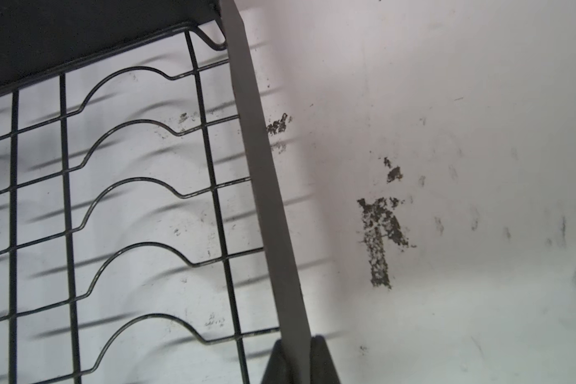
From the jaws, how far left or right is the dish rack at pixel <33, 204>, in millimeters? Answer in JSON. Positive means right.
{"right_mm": -166}

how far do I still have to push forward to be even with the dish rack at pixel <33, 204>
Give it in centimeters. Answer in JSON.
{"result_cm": 9.3}

